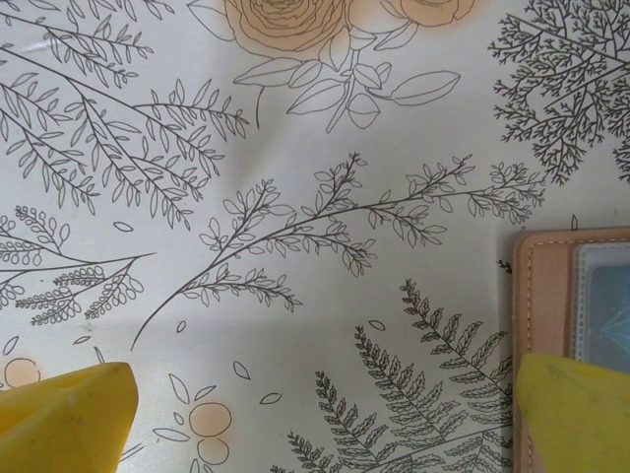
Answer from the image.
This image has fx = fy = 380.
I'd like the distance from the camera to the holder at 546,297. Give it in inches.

around 4.5 inches

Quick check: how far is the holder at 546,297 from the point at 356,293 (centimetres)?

around 5.7 centimetres

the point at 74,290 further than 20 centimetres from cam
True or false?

false

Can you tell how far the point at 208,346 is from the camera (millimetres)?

around 114 millimetres

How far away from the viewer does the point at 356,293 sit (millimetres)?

around 114 millimetres

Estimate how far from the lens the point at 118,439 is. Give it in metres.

around 0.088 metres

